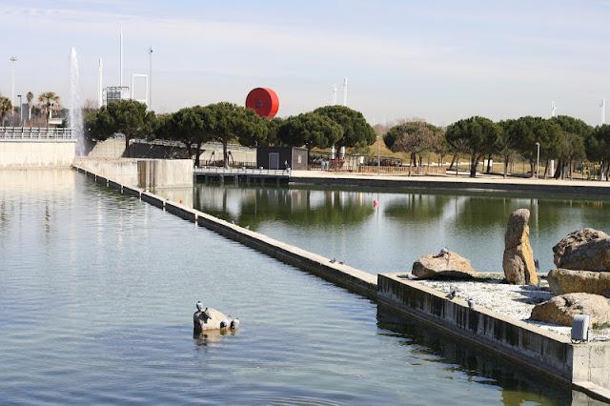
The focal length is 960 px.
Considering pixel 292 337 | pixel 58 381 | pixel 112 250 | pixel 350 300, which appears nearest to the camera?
pixel 58 381

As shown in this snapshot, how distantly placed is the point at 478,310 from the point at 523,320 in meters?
1.18

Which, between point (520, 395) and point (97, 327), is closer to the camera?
point (520, 395)

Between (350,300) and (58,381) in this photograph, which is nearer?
(58,381)

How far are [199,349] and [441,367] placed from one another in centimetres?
555

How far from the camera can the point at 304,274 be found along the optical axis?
34125 millimetres

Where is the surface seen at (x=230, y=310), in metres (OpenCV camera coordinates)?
(-2.12, 3.04, 27.12)

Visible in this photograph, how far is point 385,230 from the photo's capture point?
187ft

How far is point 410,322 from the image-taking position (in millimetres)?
25859

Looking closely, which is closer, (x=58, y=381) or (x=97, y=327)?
(x=58, y=381)

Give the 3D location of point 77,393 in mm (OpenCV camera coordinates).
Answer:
(-4390, 3672, 18484)

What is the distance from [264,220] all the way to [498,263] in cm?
2380

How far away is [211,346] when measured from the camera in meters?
22.3

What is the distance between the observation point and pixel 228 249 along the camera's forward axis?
41.2m

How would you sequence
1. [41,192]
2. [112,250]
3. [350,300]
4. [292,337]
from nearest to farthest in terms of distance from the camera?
[292,337] < [350,300] < [112,250] < [41,192]

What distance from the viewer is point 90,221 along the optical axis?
49.2 metres

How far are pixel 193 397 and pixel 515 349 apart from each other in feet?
23.9

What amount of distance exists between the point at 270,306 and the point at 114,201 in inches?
1403

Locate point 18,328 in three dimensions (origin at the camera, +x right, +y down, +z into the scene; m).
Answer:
(-7.10, 3.11, 23.73)

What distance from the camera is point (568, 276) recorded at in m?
23.5

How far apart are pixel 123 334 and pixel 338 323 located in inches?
231

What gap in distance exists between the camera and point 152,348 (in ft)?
72.2

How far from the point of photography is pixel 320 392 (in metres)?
19.0
